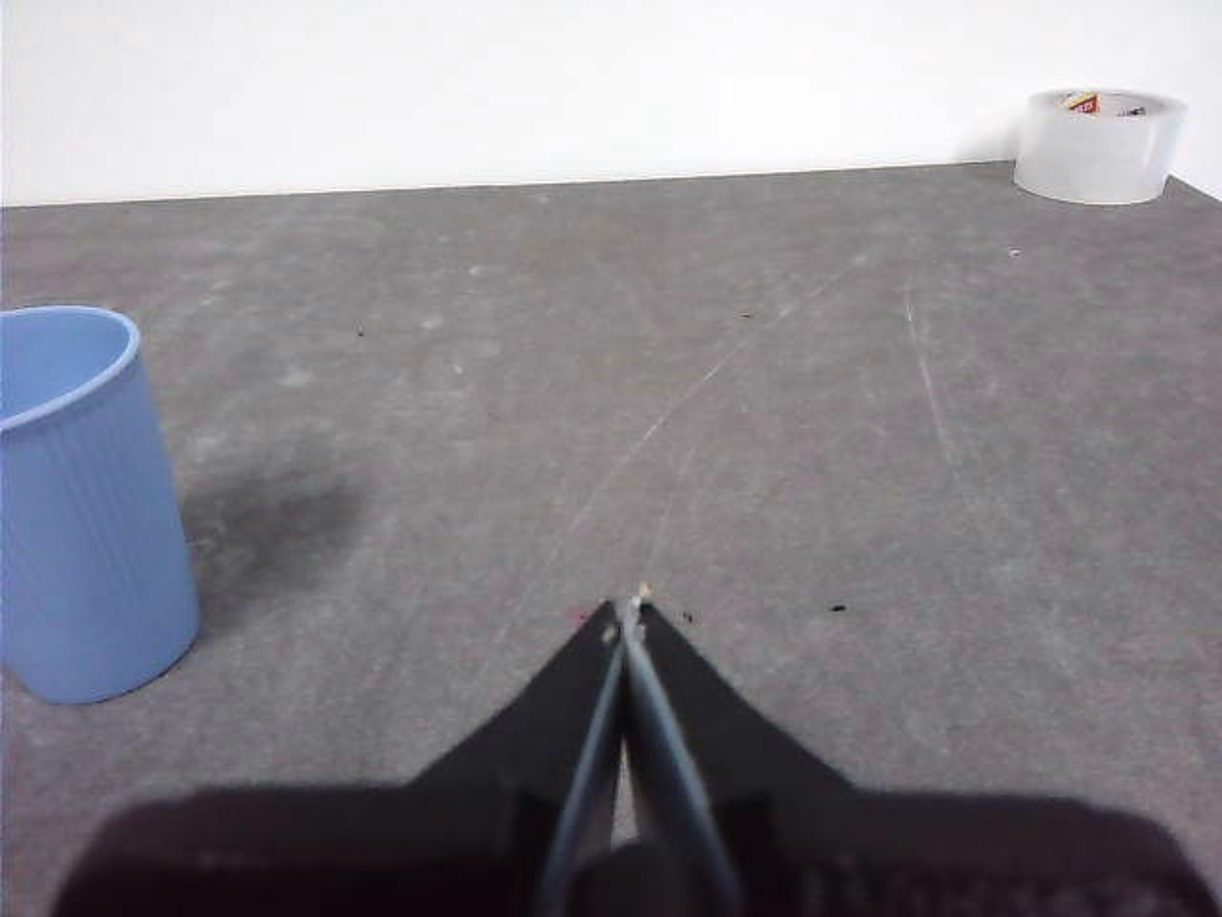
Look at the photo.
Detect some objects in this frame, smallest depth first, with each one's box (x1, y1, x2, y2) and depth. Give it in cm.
blue plastic cup: [0, 306, 199, 703], 25.5 cm
clear tape roll: [1014, 90, 1186, 204], 61.6 cm

